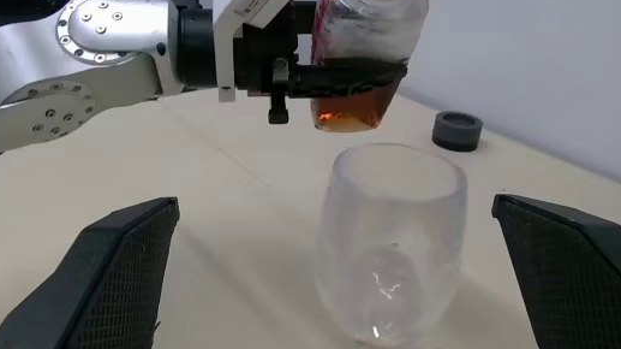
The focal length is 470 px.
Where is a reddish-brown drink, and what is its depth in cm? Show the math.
Position in the image: (350, 107)
Opposite edges: (314, 120), (390, 102)
Size in pixels = sqrt((390 - 314)^2 + (120 - 102)^2) = 78 px
Real size: about 5.2 cm
Depth = focal length * real size / size in pixels = 470 * 5.2 / 78 = 31.3 cm
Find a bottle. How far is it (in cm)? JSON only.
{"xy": [368, 24], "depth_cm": 25.1}
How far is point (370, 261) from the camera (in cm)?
20.5
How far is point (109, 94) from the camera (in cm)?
26.8
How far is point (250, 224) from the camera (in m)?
0.449
